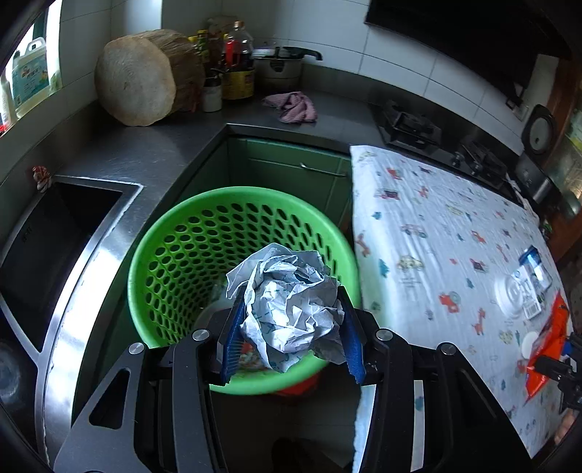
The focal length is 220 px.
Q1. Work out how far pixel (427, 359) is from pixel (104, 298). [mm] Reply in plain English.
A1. As the crow flies, pixel (427, 359) to pixel (104, 298) is 328 mm.

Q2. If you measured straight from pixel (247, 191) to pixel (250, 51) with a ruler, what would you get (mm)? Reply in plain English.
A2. Going straight from pixel (247, 191) to pixel (250, 51) covers 552 mm.

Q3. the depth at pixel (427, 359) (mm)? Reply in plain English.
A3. Pixel (427, 359) sits 63 mm from the camera.

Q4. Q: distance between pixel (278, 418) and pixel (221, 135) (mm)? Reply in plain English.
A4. The real-world distance between pixel (278, 418) and pixel (221, 135) is approximately 992 mm.

